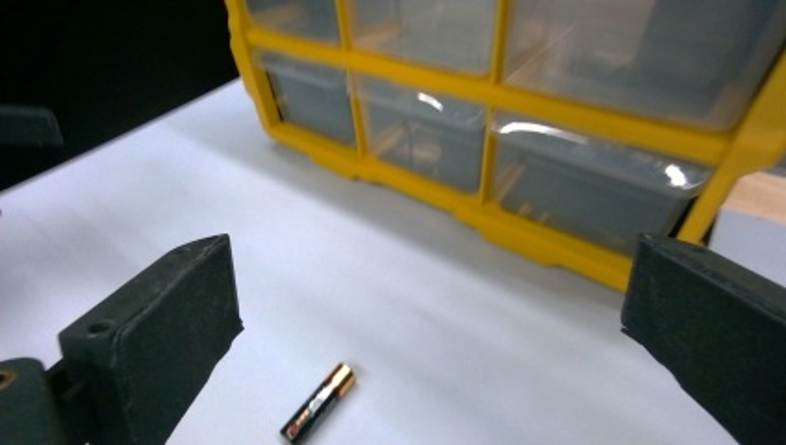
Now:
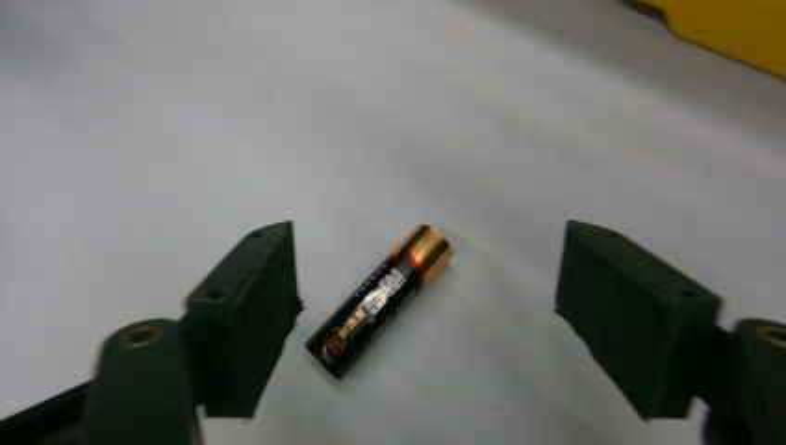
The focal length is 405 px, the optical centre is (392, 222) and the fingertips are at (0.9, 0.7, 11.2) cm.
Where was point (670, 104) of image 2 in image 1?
[480, 281]
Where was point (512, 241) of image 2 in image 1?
[392, 368]
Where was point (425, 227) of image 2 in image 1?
[341, 364]
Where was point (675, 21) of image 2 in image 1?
[483, 233]
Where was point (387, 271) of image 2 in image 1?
[321, 389]
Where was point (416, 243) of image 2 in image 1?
[336, 374]
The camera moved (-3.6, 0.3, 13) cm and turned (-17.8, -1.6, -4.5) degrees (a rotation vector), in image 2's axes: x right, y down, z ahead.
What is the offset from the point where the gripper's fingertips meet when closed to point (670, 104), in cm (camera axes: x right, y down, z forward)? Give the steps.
In image 1: (480, 281)
Lens distortion: small
With the camera's turn undone = (480, 281) rotated by (17.8, 1.6, 4.5) degrees = (492, 162)
Parallax in x = 492 - 670 = -178 px
Pixels from centre = 492 - 392 = 100 px
Depth = (focal length × move right - pixels from centre × move ahead) / parallax = (405 × (-3.6) - 100 × 13) / (-178) = (-1458 - 1300) / (-178) = -2758 / (-178) = 15.5 cm
Right of the camera ≈ 10.8 cm
Down from the camera ≈ -4.5 cm
Offset = (right, down, depth) - fingertips = (10.8, -4.5, 15.5) - (0.9, 0.7, 11.2) = (9.9, -5.2, 4.3) cm
Between the fingers? no
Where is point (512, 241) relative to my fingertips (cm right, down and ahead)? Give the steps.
In image 1: (392, 368)
Lens distortion: small
With the camera's turn undone = (392, 368) rotated by (17.8, 1.6, 4.5) degrees = (397, 236)
Parallax in x = 397 - 512 = -115 px
Pixels from centre = 397 - 392 = 5 px
Depth = (focal length × move right - pixels from centre × move ahead) / parallax = (405 × (-3.6) - 5 × 13) / (-115) = (-1458 - 65) / (-115) = -1523 / (-115) = 13.2 cm
Right of the camera = (x - centre x) × depth / focal length = (512 - 392) × 13.2 / 405 = 3.9 cm
Down from the camera = (y - centre y) × depth / focal length = (241 - 222) × 13.2 / 405 = 0.6 cm
Offset = (right, down, depth) - fingertips = (3.9, 0.6, 13.2) - (0.9, 0.7, 11.2) = (3.0, -0.1, 2.0) cm
Between the fingers? no
